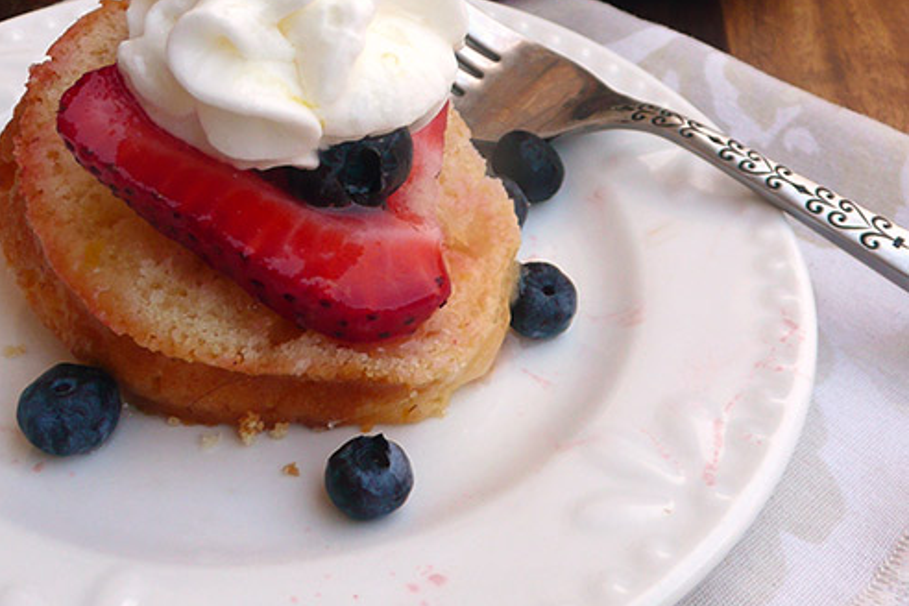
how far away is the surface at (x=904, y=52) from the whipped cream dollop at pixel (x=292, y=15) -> Approx. 0.165 meters
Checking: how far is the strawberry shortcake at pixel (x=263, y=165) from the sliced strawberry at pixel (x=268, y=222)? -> Approx. 0.009 meters
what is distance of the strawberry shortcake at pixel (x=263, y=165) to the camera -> Approx. 0.261 meters
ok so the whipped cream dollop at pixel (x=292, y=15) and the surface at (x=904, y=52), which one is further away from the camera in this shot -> The surface at (x=904, y=52)
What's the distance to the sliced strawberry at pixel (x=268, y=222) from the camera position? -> Approx. 0.257 meters
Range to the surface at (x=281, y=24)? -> Approx. 0.268 meters
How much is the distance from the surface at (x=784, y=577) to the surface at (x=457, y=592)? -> Approx. 0.049 meters
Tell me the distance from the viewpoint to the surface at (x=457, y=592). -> Approx. 0.229 meters
